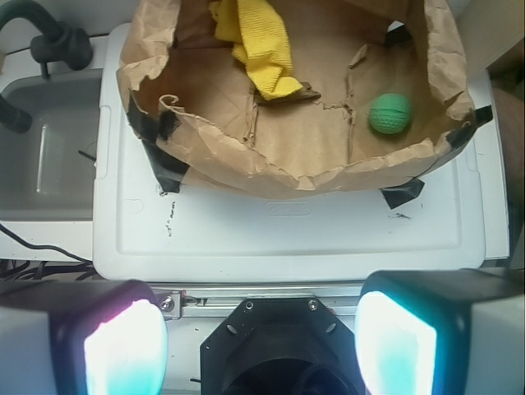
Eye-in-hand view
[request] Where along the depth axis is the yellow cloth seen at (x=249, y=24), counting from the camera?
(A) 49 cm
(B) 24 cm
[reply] B
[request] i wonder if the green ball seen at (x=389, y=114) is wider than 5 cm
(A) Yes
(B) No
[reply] B
